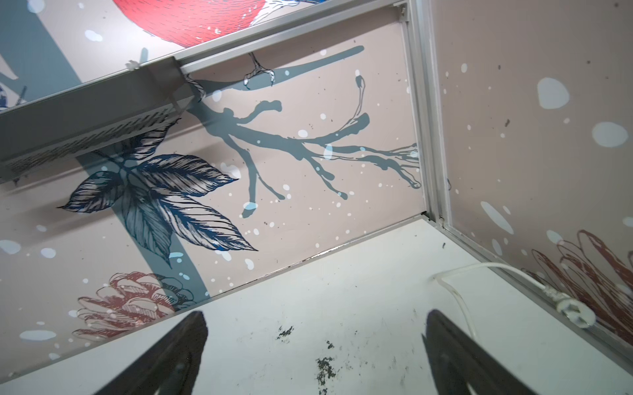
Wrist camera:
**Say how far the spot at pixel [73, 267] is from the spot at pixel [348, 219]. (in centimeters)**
It comes to 59.5cm.

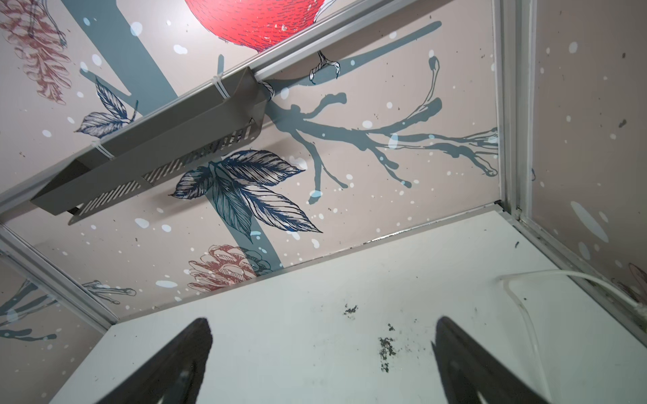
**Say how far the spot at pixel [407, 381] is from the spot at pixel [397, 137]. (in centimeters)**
It comes to 38.7cm.

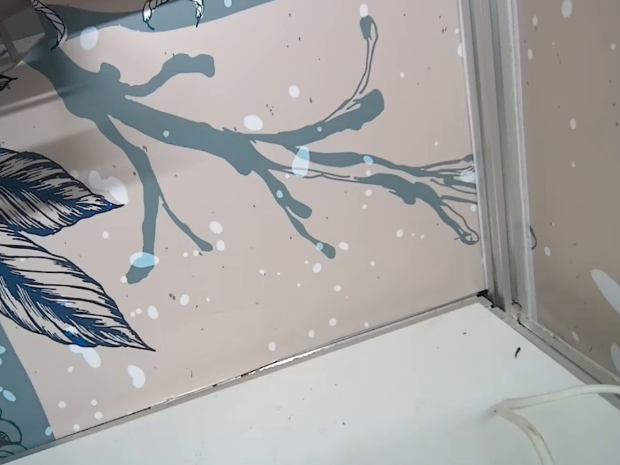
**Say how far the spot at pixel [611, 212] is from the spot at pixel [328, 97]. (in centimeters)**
It comes to 27.4cm.

